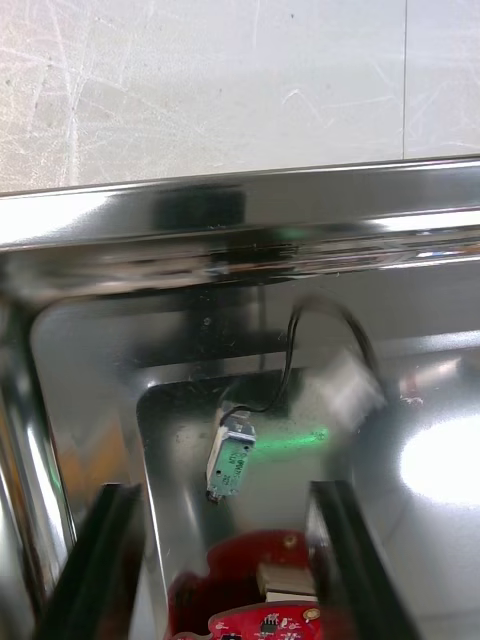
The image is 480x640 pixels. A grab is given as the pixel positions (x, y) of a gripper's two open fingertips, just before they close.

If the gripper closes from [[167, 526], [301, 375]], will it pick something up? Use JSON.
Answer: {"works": true}

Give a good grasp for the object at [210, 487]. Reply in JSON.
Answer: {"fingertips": [[176, 441], [275, 461]]}

